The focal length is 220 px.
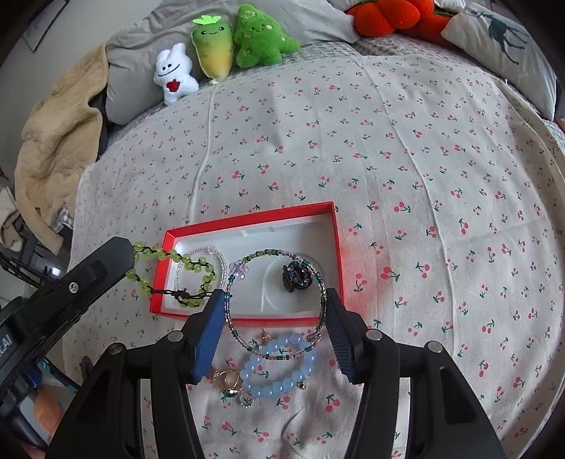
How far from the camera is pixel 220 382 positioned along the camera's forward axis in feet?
0.603

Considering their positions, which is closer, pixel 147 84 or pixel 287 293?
pixel 287 293

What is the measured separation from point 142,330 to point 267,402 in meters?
0.186

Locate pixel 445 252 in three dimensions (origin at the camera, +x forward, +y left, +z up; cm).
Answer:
(16.7, -16.8, -1.3)

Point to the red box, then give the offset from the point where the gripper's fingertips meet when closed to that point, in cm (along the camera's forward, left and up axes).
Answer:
(337,247), offset (2.4, -4.3, 3.0)

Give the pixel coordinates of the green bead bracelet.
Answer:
[169,272]

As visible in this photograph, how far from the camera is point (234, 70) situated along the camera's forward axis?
1.529ft

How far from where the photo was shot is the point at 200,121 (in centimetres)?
35.5

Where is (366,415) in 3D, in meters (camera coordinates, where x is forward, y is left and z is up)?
(0.039, -0.024, -0.046)

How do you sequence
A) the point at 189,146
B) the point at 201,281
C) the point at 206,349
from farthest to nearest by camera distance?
the point at 189,146 → the point at 201,281 → the point at 206,349

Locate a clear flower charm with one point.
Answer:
(239, 270)

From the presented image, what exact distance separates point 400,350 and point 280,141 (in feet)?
0.955

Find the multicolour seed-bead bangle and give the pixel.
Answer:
[319,278]

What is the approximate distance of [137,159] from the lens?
1.298 feet

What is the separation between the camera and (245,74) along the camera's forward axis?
0.438 meters

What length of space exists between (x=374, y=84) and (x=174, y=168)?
38.6cm

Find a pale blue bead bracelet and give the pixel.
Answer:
(282, 370)

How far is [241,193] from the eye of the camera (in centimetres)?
27.2

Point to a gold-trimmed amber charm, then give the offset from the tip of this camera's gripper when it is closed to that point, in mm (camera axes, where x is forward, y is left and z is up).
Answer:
[227,380], offset (55, 50, -108)

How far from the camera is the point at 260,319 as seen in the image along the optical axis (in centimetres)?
14.9

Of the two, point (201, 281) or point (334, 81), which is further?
point (334, 81)

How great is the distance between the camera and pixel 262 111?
31.4cm

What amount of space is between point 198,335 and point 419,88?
435mm
